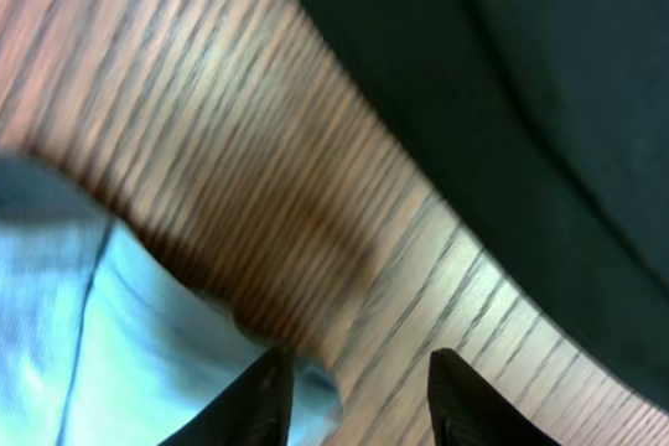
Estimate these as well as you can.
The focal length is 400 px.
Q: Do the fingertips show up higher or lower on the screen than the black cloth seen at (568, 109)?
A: lower
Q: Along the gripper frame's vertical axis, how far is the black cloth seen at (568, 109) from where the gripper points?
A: up: 5.4 centimeters
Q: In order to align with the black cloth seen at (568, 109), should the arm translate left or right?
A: right
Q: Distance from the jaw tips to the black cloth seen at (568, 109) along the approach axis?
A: roughly 3.7 centimeters
